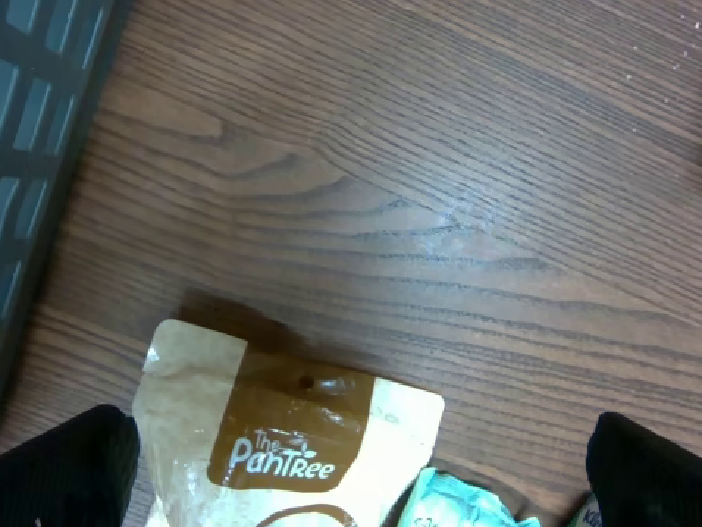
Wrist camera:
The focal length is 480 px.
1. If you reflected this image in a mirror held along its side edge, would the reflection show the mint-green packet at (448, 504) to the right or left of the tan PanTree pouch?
left
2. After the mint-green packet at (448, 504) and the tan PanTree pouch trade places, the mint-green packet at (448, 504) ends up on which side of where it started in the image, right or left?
left
